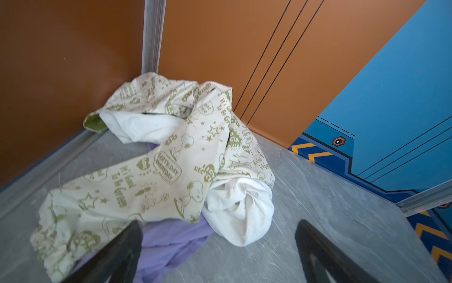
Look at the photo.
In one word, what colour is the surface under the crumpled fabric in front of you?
Grey

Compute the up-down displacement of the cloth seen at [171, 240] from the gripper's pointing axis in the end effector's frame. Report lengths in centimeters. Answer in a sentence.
In the end effector's frame, the cloth seen at [171, 240]'s up/down displacement from the approach line is 16.3 centimetres down.

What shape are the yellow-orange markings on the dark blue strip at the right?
They are shaped like chevrons or angled arrows.

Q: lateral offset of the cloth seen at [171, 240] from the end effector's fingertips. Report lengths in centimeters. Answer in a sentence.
The off-center distance of the cloth seen at [171, 240] from the gripper centerline is 7.9 centimetres left.

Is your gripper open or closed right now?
My gripper is open, with its two dark fingers apart.

